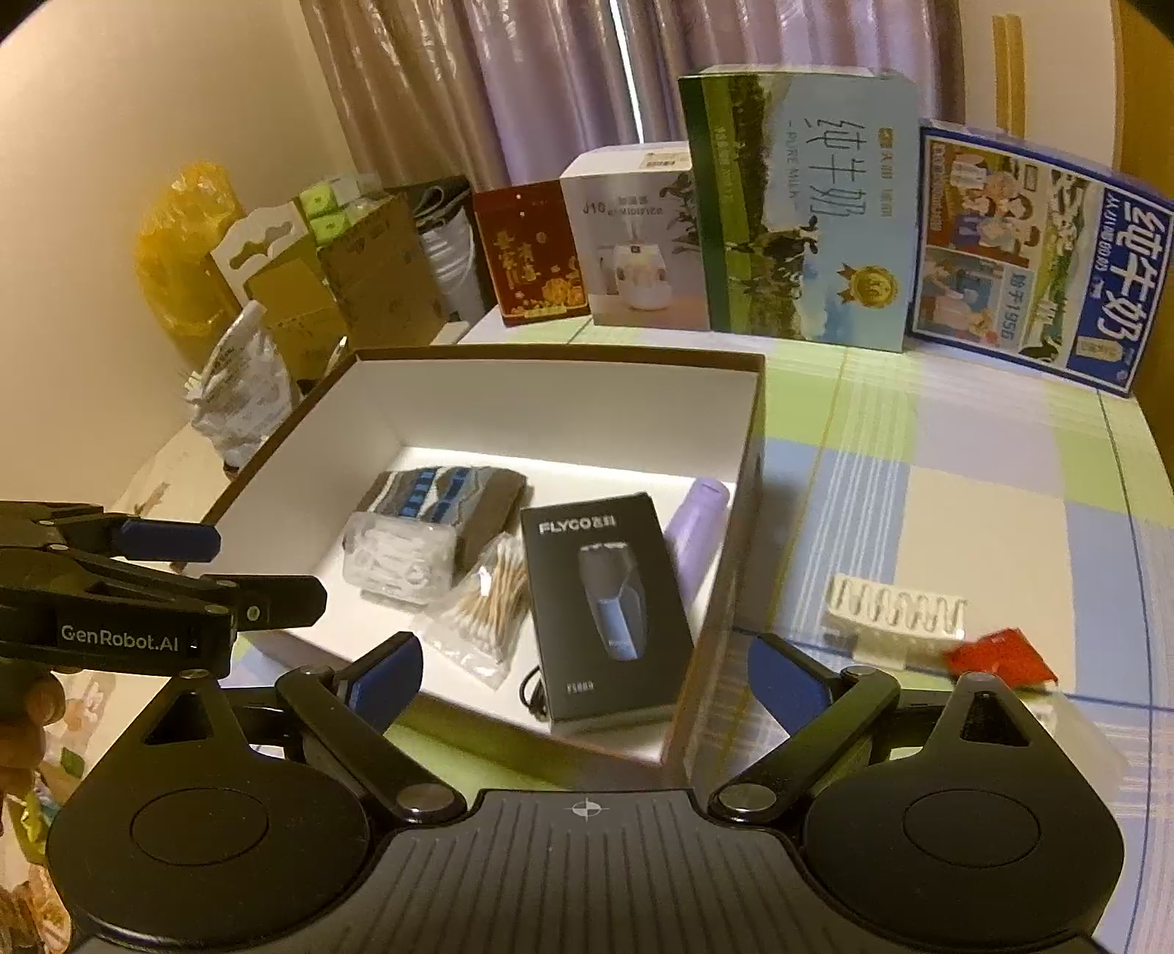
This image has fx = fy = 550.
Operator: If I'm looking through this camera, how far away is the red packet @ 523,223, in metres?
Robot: Around 0.524 metres.
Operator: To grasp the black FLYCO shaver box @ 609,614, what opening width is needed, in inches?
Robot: Around 3.1 inches.
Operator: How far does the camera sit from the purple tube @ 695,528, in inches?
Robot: Around 13.9 inches.
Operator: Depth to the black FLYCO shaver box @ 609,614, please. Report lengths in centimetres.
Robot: Around 27.9 centimetres.
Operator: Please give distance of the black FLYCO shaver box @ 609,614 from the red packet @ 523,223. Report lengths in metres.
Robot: Around 0.437 metres.
